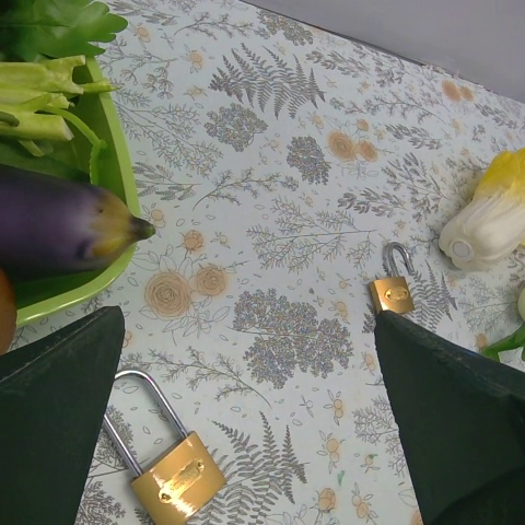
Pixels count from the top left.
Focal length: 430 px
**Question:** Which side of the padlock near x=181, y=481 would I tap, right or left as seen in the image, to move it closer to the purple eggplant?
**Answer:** right

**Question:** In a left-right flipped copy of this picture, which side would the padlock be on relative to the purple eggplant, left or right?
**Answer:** left

